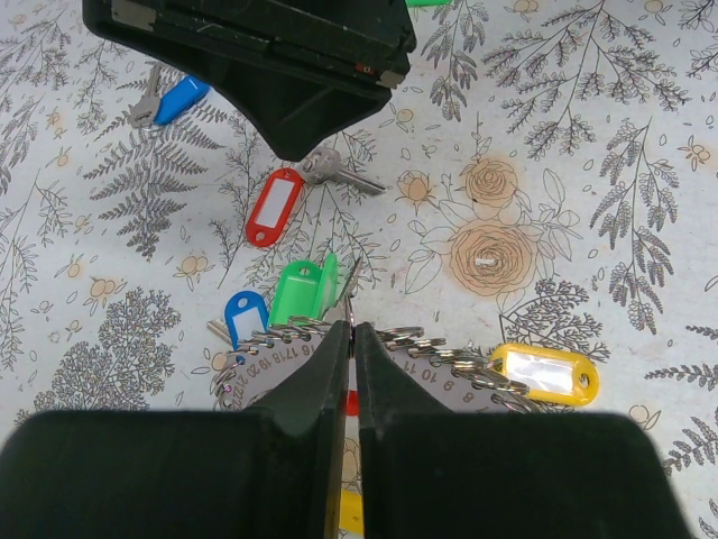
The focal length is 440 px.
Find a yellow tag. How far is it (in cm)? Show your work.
Location: (559, 376)
Endpoints: (496, 366), (599, 383)
Apparent span = sqrt((599 - 496)^2 + (383 - 366)^2) = 104 px
Actual span: about 4.2 cm
Distance = focal length * actual span / apparent span = 440 * 4.2 / 104 = 17.8 cm
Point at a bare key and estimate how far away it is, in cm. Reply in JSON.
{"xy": [143, 112], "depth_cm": 28.9}
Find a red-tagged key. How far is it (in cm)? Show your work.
Location: (270, 213)
Endpoints: (255, 246), (291, 168)
Apparent span = sqrt((291 - 255)^2 + (246 - 168)^2) = 86 px
Actual span: about 4.9 cm
Distance = focal length * actual span / apparent span = 440 * 4.9 / 86 = 25.1 cm
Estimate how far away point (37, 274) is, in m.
0.27
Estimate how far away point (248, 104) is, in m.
0.17
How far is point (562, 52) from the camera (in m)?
0.24
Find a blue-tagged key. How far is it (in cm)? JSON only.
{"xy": [191, 89], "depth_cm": 28.4}
